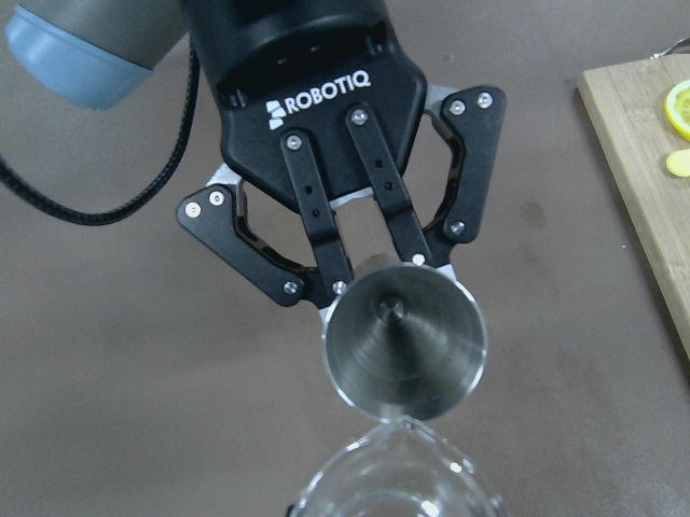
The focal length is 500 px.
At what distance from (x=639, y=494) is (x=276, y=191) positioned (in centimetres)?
30.1

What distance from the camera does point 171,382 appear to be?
0.37m

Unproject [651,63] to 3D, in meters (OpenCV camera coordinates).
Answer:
(0.254, -0.162, 0.413)

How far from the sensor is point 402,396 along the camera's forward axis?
6.06 inches

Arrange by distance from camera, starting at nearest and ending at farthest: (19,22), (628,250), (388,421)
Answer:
(388,421) → (19,22) → (628,250)

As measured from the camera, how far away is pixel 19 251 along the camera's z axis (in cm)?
42.8

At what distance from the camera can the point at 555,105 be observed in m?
0.43

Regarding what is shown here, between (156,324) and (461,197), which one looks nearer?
(461,197)

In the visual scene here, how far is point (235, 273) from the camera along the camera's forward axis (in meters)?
0.40

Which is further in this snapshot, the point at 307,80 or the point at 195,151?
the point at 195,151

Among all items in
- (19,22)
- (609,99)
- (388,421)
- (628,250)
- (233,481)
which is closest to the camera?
(388,421)

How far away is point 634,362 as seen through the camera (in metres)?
0.34

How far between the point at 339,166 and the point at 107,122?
0.38 m

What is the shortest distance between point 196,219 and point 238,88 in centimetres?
5.1

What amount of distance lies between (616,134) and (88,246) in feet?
1.45

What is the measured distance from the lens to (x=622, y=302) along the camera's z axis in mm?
360

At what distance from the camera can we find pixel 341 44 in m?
0.18

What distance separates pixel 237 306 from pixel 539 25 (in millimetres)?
377

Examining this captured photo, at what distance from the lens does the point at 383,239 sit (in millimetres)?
397

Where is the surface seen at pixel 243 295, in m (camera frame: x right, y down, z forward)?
(-0.081, 0.030, 0.392)

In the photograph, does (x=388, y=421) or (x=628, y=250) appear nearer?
(x=388, y=421)

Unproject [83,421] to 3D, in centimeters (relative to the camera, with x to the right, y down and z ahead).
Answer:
(-19.3, 12.1, 36.6)
